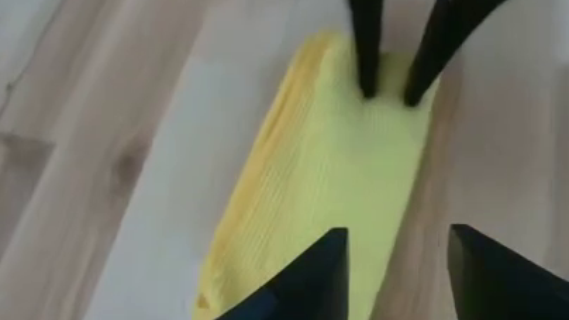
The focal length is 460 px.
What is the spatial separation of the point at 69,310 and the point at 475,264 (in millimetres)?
172

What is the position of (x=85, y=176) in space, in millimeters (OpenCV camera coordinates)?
(-87, 8, 217)

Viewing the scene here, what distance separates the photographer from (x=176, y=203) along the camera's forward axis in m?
0.206

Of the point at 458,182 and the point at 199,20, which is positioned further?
the point at 199,20

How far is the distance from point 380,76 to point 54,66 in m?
0.160

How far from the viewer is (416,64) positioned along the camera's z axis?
0.191 metres

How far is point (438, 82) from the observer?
20.9cm

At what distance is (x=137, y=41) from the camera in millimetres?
242

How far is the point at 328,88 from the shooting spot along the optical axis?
21.2 centimetres

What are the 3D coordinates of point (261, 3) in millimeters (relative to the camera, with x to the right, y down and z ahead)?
(-11, -81, 241)

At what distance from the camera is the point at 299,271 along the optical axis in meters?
0.080

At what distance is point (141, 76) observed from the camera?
23.3 cm

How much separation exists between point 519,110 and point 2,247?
23.4cm

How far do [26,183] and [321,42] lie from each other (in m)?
0.148

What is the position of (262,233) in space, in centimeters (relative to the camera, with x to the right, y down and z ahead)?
(-0.8, 3.0, 19.2)

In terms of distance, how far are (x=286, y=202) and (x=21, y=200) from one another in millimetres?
117

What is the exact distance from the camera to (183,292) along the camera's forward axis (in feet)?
0.627

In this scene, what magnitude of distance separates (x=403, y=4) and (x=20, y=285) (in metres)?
0.214

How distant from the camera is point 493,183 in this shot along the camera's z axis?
187 mm
